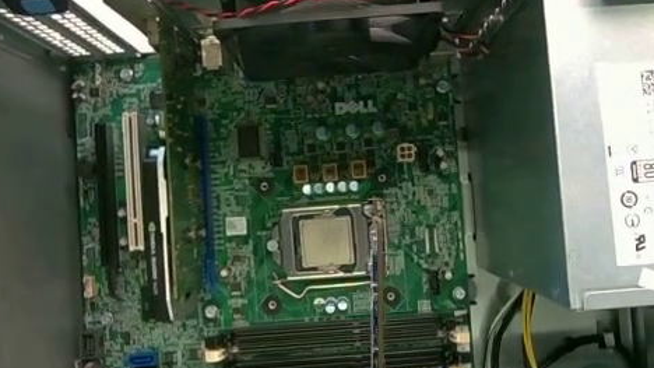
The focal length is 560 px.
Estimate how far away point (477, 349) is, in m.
0.353
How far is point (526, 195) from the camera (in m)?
0.253
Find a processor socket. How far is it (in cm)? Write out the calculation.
Location: (324, 239)
Opposite edges: (322, 206), (325, 276)
Apparent span = sqrt((325 - 322)**2 + (276 - 206)**2) = 70 px
Real span ~ 4.3 cm
Depth = focal length * real span / apparent span = 560 * 4.3 / 70 = 34.4 cm
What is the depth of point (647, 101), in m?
0.214
